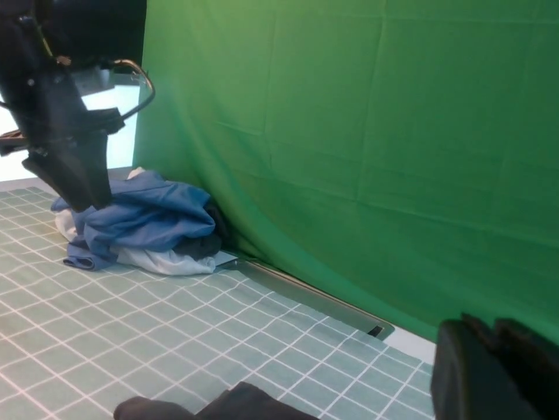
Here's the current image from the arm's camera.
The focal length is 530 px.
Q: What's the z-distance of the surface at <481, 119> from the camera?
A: 655 millimeters.
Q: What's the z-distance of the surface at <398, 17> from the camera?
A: 693 millimeters.
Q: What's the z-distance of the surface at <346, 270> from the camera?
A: 805 millimeters.
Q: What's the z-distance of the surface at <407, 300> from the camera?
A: 755 millimeters.
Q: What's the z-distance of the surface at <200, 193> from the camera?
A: 862 millimeters.
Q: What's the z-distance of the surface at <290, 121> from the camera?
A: 817 millimeters.
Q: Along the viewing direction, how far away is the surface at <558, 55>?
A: 595 millimeters.
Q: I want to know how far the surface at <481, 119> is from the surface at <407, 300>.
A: 269 millimeters.
